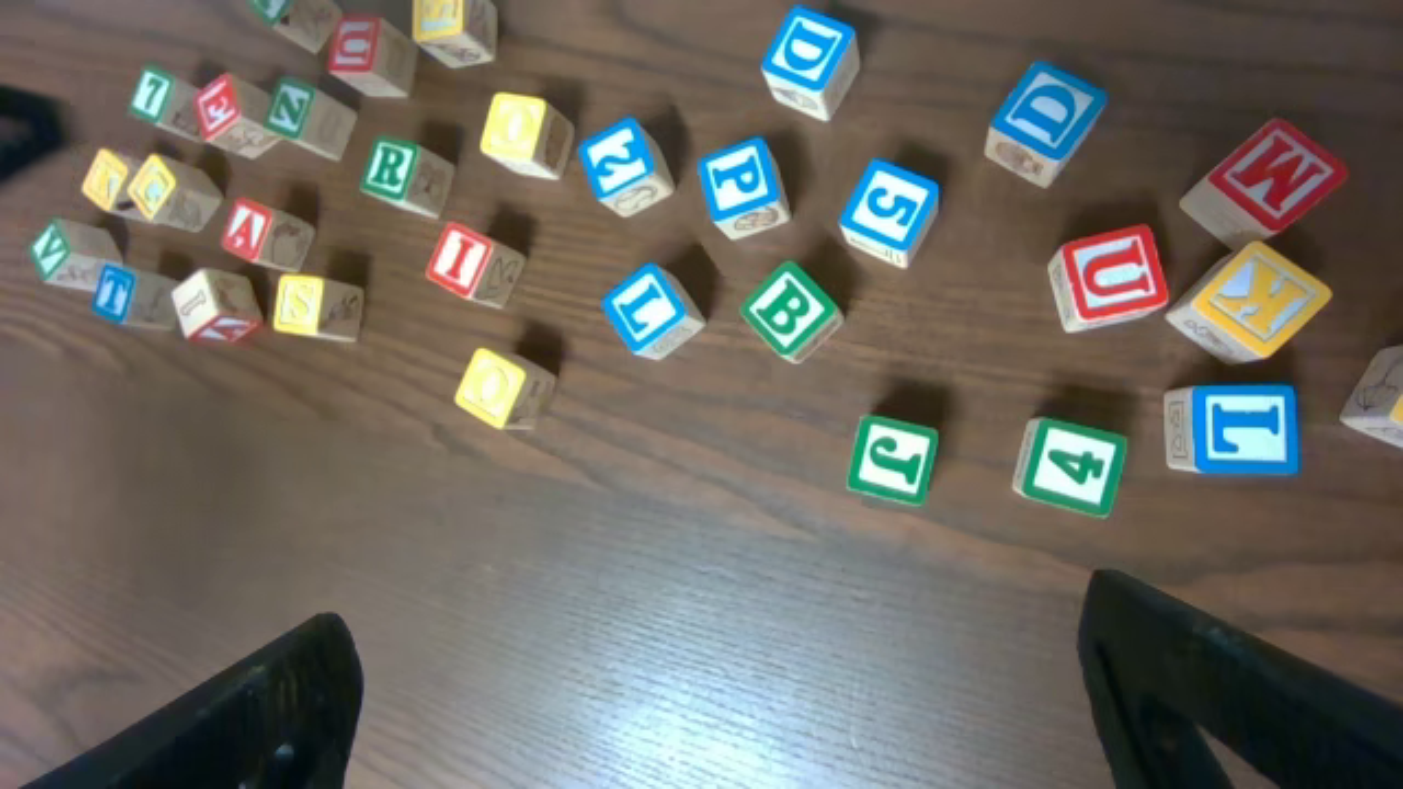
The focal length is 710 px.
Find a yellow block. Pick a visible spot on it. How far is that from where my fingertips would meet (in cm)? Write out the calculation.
Where the fingertips would meet: pixel (692, 652), depth ≈ 9.5 cm
Yellow block: pixel (1259, 299), depth ≈ 24.1 cm
Ahead = object depth − fingertip depth = 24.1 − 9.5 = 14.6 cm
Right of the fingertips ≈ 19.4 cm
Down from the fingertips ≈ -6.6 cm
Total distance = √(ahead² + right² + down²) = √(14.6² + 19.4² + (-6.6)²) = 25.2 cm
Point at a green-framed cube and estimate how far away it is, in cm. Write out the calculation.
Position in the image: (893, 448)
Opposite edges: (852, 451), (930, 468)
Size in the image = √((930 − 852)² + (468 − 451)²) = 80 px
Physical size ≈ 3.0 cm
Distance from the camera = focal length × physical size ÷ size in the image = 710 × 3.0 ÷ 80 = 26.6 cm
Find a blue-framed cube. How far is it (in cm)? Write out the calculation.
Position in the image: (1055, 106)
Opposite edges: (1007, 100), (1080, 144)
Size in the image = √((1080 − 1007)² + (144 − 100)²) = 85 px
Physical size ≈ 3.2 cm
Distance from the camera = focal length × physical size ÷ size in the image = 710 × 3.2 ÷ 85 = 26.7 cm
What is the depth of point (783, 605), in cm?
31.5
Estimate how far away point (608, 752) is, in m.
0.34
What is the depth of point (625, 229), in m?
0.35
